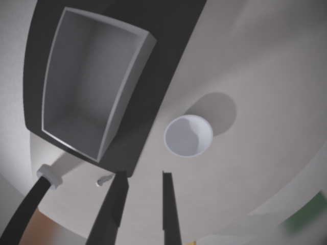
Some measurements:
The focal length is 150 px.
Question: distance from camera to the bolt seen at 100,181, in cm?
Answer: 32.7

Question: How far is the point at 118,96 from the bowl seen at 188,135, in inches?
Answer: 6.1

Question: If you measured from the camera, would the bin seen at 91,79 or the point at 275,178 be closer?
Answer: bin seen at 91,79

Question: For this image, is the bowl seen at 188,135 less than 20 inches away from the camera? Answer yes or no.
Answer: yes

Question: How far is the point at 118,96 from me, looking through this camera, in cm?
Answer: 14.9

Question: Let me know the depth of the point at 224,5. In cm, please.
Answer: 16.4

